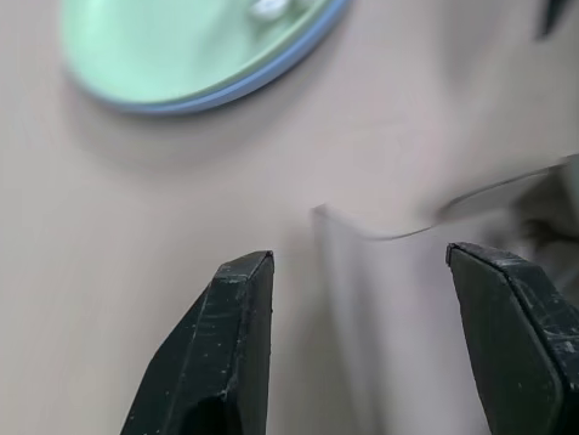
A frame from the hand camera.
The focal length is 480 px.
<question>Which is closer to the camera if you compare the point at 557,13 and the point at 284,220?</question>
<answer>The point at 557,13.</answer>
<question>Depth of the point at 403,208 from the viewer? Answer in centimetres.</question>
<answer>18.6 cm.</answer>
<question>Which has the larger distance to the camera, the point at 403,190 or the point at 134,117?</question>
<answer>The point at 134,117.</answer>
